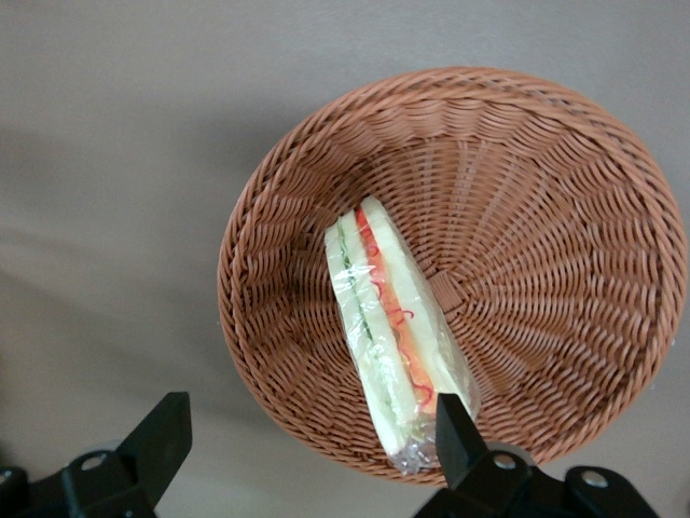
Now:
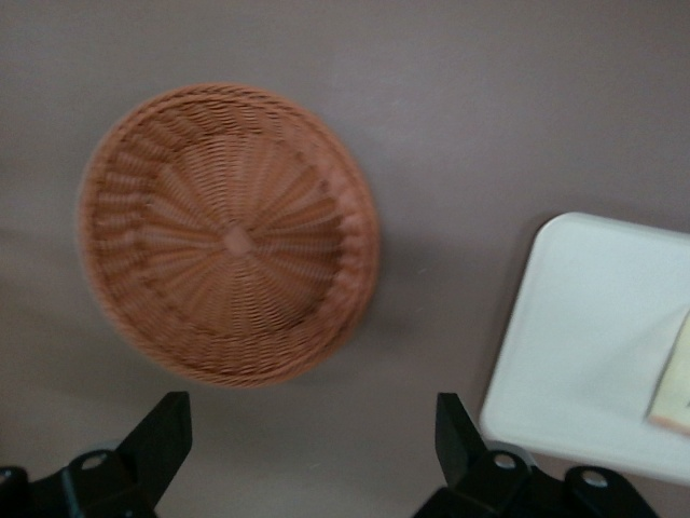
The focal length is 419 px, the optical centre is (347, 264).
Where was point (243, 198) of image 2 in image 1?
[457, 236]
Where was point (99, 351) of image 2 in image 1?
[213, 404]
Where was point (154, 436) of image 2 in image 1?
on the gripper
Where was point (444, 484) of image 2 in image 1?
on the gripper
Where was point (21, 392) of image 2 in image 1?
[108, 439]
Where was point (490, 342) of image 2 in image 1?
out of view
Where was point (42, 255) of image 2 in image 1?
[141, 284]
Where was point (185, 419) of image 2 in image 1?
on the gripper
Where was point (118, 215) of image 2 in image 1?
[271, 252]
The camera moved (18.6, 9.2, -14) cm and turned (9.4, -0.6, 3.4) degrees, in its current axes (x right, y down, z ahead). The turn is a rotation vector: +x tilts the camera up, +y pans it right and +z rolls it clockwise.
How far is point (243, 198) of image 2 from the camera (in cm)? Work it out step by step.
Match in image 1: (457, 236)
Lens distortion: small
Without the rotation = (457, 236) rotated by (-9.4, 0.6, -3.4) degrees = (462, 298)
Disparity in x = 462 - 243 = 219 px
Pixels from centre = 462 - 347 = 115 px
Depth = (focal length * move right - pixels from centre * move ahead) / disparity = (419 * 18.6 - 115 * (-14)) / 219 = (7793.4 - (-1610)) / 219 = 9403.4 / 219 = 42.9 cm
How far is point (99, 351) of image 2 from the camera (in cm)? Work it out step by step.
Match in image 1: (213, 404)
Lens distortion: small
Without the rotation = (213, 404) rotated by (-9.4, 0.6, -3.4) degrees = (219, 493)
Disparity in y = 493 - 351 = 142 px
Pixels from centre = 493 - 264 = 229 px
Depth = (focal length * move down - pixels from centre * move ahead) / disparity = (419 * 9.2 - 229 * (-14)) / 142 = (3854.8 - (-3206)) / 142 = 7060.8 / 142 = 49.7 cm
